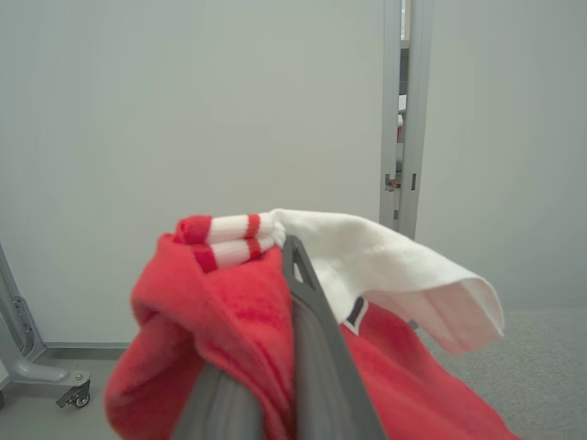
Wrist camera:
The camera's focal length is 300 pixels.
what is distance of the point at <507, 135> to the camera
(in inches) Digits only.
22.8
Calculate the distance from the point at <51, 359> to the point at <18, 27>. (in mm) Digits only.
819
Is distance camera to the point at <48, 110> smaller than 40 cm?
no
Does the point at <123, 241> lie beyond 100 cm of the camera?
no
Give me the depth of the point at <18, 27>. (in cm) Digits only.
51.8
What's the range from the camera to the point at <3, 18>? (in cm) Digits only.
51.2
